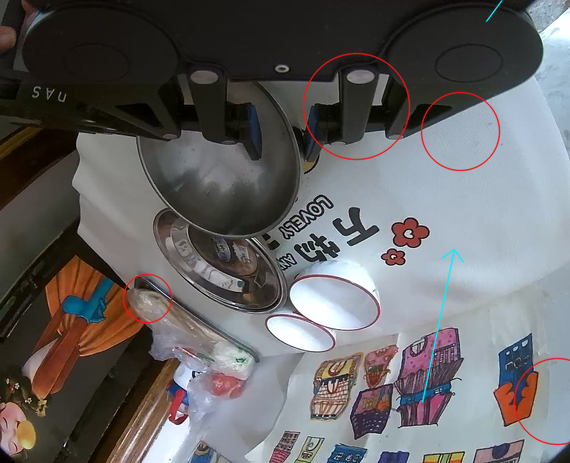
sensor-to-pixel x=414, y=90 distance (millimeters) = 61
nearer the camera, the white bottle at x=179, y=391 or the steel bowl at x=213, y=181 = steel bowl
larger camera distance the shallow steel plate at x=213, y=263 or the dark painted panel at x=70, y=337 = dark painted panel
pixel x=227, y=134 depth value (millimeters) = 97
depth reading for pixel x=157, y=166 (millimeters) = 188
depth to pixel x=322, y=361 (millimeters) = 371
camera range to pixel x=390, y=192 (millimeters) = 191
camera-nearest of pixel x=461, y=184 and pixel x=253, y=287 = pixel x=461, y=184
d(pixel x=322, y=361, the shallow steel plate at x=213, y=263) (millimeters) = 230
